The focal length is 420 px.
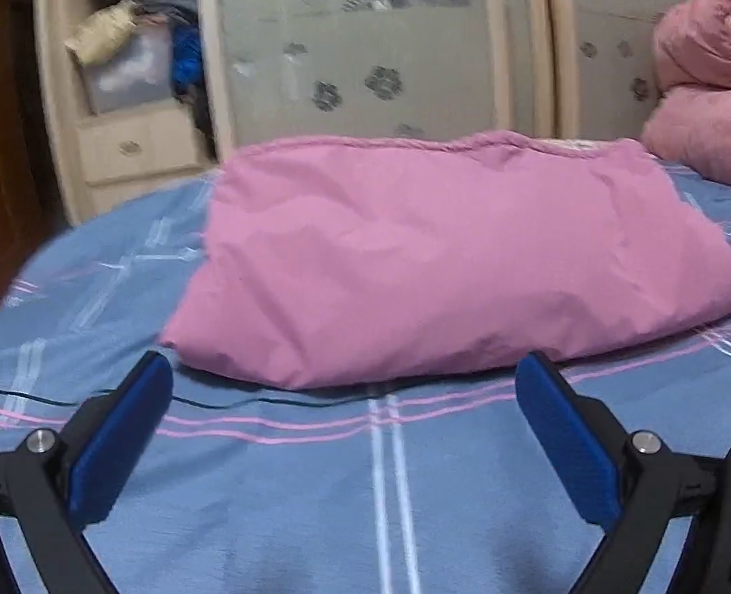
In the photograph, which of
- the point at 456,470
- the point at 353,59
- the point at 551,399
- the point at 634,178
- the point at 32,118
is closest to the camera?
the point at 551,399

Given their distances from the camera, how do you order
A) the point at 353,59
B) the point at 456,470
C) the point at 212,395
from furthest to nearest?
the point at 353,59 → the point at 212,395 → the point at 456,470

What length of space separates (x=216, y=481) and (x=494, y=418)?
0.182m

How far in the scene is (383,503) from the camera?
0.712 feet

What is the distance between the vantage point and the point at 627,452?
0.071 m

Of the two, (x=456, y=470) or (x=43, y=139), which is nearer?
(x=456, y=470)

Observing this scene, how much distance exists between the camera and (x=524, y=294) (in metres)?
0.289

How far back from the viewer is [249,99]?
1011mm

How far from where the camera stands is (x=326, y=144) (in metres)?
0.449

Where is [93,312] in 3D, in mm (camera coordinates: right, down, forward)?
(-297, 27, 392)

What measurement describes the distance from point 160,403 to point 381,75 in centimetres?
108.8

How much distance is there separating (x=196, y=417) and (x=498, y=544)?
0.212 metres

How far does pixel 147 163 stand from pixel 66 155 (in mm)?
296

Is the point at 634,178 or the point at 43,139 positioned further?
the point at 43,139

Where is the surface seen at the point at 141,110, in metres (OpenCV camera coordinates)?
(-0.684, -0.550, 1.051)

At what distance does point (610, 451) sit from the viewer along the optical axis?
7.3 cm

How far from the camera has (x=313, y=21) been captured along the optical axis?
91.3 cm

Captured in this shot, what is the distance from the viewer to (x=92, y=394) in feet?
0.890

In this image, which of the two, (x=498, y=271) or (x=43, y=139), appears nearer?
(x=498, y=271)

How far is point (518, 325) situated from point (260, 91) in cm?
99.3

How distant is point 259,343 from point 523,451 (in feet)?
0.648

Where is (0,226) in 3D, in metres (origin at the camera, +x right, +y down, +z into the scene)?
(-1.757, -0.262, 1.427)

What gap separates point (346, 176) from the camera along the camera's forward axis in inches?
16.24
